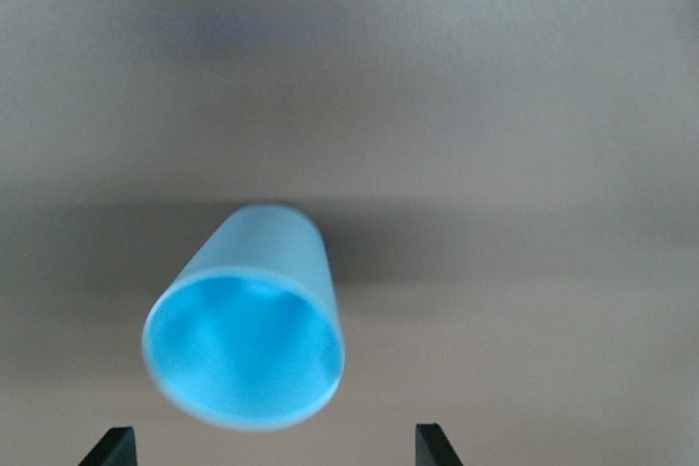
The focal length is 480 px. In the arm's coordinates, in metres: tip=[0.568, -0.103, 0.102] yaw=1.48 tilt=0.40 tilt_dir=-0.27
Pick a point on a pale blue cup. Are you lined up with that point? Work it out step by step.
Pale blue cup: pixel (245, 344)
Spot straight below the gripper: (302, 271)
Offset right in the picture ≈ -0.024 m
Offset up in the picture ≈ -0.014 m
Picture right, in the arm's axes = (cos(yaw), sin(yaw)) = (cos(1.48), sin(1.48)) = (0.091, 0.996)
Picture up, in the arm's axes = (-sin(yaw), cos(yaw)) = (-0.996, 0.091)
Move = offset right × picture right + offset up × picture up = -0.024 × (0.091, 0.996) + (-0.014) × (-0.996, 0.091) = (0.012, -0.025) m
Target = tip + move = (0.568, -0.103) + (0.012, -0.025) = (0.580, -0.128) m
Distance to move = √(0.012² + (-0.025)²) = 0.028 m
Lined up (within 0.02 m)? 0.028 ≥ 0.02, so no
